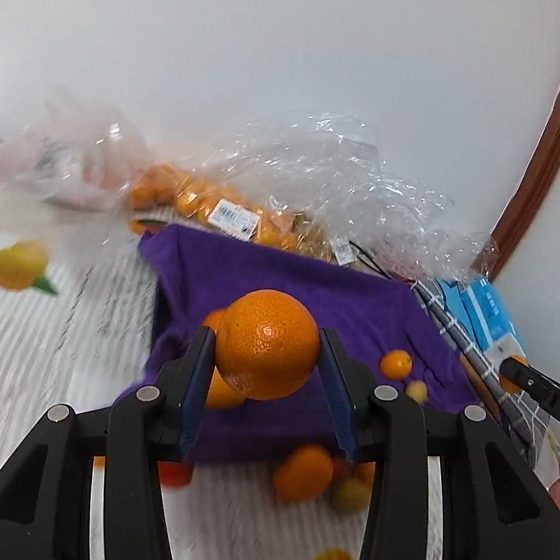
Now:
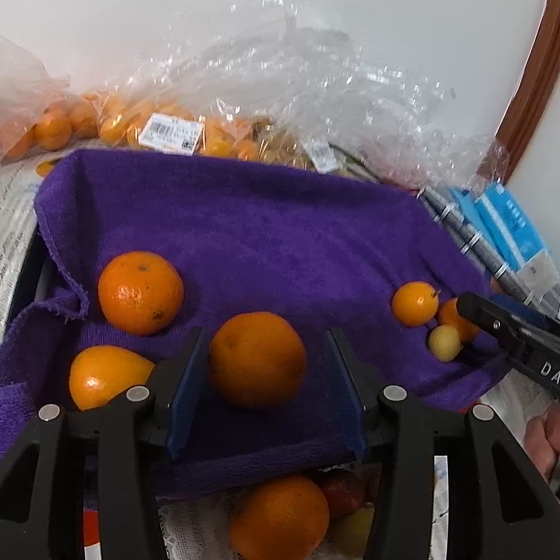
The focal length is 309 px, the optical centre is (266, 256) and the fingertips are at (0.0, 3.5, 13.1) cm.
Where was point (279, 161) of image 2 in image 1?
[310, 253]
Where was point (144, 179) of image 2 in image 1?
[220, 256]
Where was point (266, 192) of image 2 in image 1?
[300, 276]
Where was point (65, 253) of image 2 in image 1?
[175, 302]
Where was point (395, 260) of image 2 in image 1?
[386, 334]
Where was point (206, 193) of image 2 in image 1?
[259, 272]
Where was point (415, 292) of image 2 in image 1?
[397, 357]
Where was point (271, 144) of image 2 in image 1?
[306, 237]
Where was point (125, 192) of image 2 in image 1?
[206, 263]
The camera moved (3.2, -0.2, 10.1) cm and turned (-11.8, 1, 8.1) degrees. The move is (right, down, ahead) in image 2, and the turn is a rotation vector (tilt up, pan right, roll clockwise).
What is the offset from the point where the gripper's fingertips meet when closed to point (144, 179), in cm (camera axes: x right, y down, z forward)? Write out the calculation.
Same point in image 1: (220, 256)
Lens distortion: too large to triangulate
Depth: about 20.5 cm
Right of the camera: about -8.7 cm
Down from the camera: about -5.5 cm
Offset = (right, down, depth) - fingertips = (-8.7, -5.5, 20.5) - (0.0, 3.5, 13.1) = (-8.7, -9.0, 7.4) cm
Between the fingers? no
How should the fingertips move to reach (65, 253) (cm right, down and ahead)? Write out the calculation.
Same point in image 1: (175, 302)
Lens distortion: too large to triangulate
Depth: about 13.4 cm
Right of the camera: about -10.2 cm
Down from the camera: about -0.2 cm
Offset = (right, down, depth) - fingertips = (-10.2, -0.2, 13.4) - (0.0, 3.5, 13.1) = (-10.2, -3.7, 0.3) cm
Between the fingers? no
